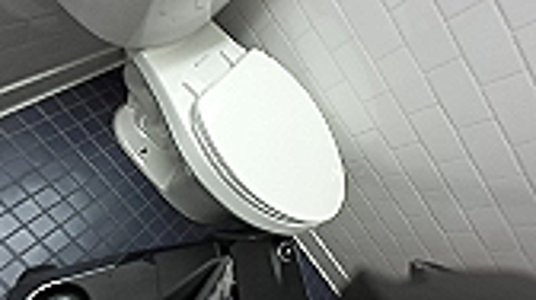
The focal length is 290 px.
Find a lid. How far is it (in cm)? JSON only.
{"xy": [260, 122], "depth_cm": 63.5}
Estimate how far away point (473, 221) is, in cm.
76.0
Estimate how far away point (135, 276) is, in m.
0.584
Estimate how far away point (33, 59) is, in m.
0.766
